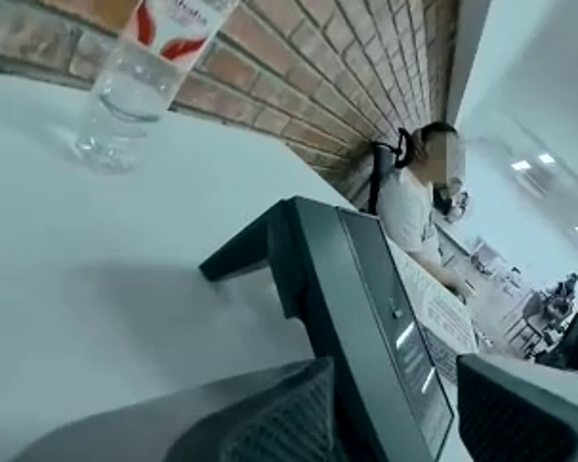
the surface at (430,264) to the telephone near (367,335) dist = 1.007 meters.
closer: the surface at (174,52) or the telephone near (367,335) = The telephone near (367,335).
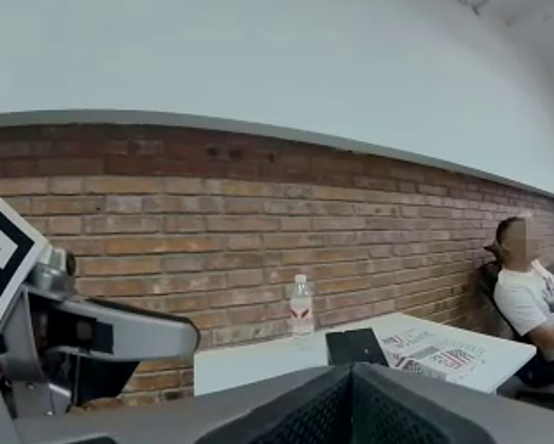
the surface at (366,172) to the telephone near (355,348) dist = 0.740 meters.
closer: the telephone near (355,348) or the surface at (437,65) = The telephone near (355,348).
